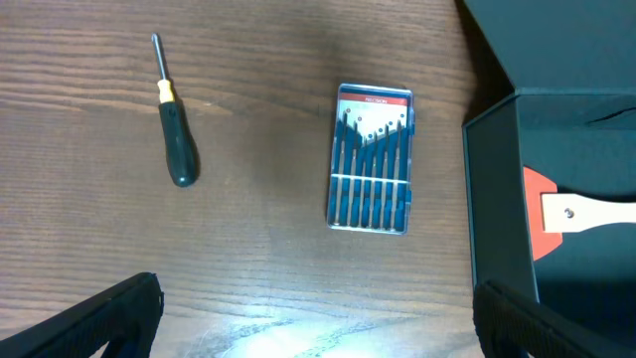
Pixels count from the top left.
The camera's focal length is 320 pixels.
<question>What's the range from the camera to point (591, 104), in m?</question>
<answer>around 0.26 metres</answer>
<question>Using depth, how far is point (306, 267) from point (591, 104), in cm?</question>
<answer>around 27 centimetres</answer>
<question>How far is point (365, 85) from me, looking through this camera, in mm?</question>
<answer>around 306 millimetres</answer>
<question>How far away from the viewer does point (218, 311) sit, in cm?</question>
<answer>around 28 centimetres</answer>
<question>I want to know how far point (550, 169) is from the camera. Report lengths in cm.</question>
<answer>around 30 centimetres</answer>
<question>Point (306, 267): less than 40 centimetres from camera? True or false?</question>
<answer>true</answer>
